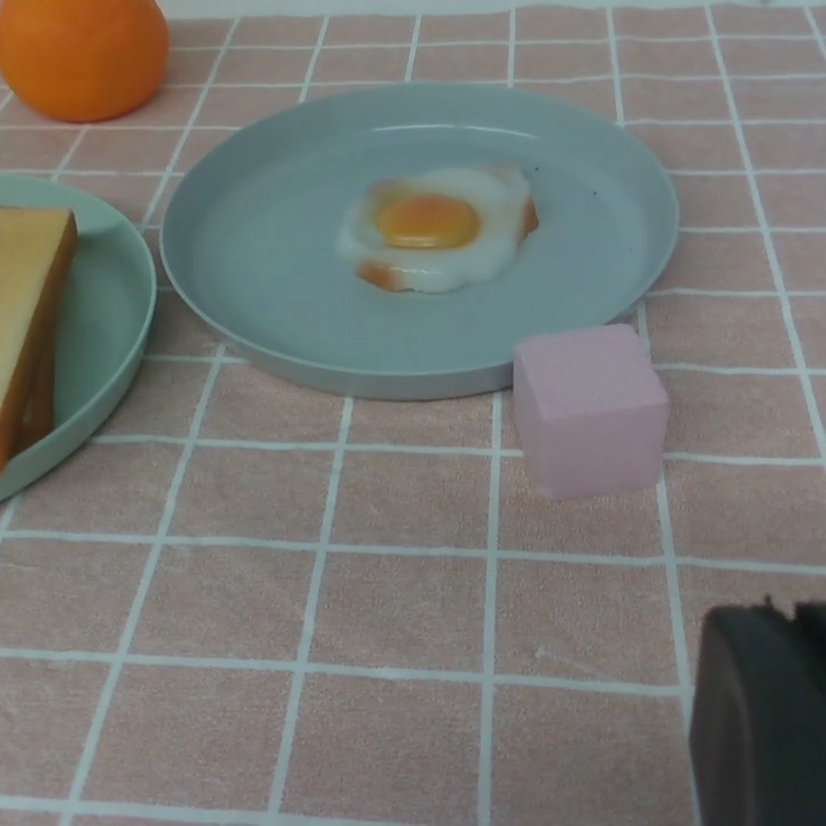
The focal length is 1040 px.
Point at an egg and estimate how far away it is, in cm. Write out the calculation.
Location: (435, 227)
Edge pixels: (338, 251), (536, 212)
Span in pixels = √((536 − 338)² + (251 − 212)²) = 202 px
Physical span ≈ 7.7 cm
Distance from the camera = focal length × physical span ÷ span in pixels = 1040 × 7.7 ÷ 202 = 39.6 cm
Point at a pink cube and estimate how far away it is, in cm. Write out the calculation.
Location: (589, 388)
Edge pixels: (579, 329), (603, 495)
Span in pixels = √((603 − 579)² + (495 − 329)²) = 168 px
Physical span ≈ 4.8 cm
Distance from the camera = focal length × physical span ÷ span in pixels = 1040 × 4.8 ÷ 168 = 29.7 cm
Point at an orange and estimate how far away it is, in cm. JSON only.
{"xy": [78, 47], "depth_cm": 44.5}
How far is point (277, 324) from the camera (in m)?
0.36
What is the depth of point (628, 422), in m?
0.28
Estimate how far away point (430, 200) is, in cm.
40.0
